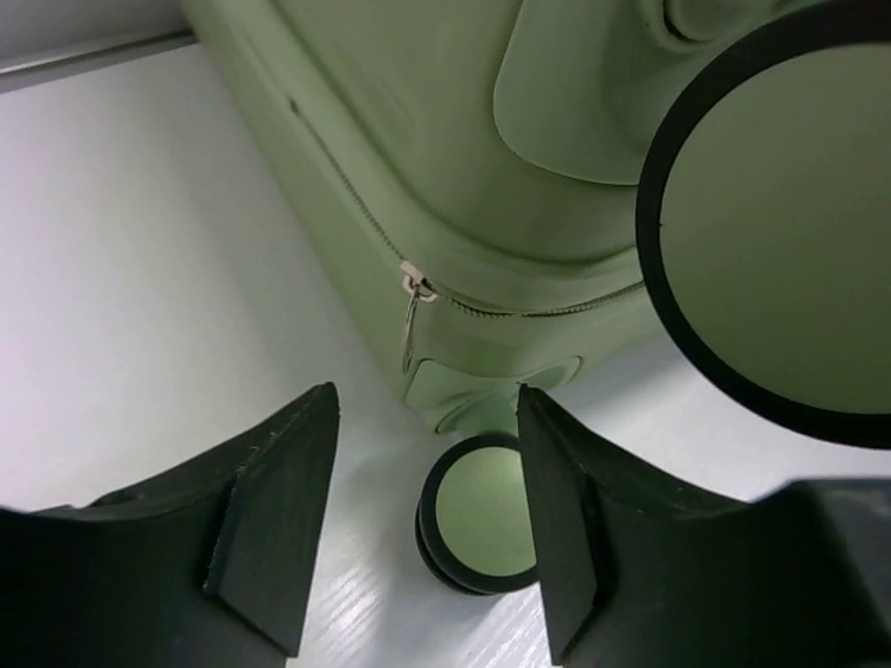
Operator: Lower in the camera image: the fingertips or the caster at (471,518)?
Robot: the caster at (471,518)
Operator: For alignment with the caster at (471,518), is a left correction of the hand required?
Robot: no
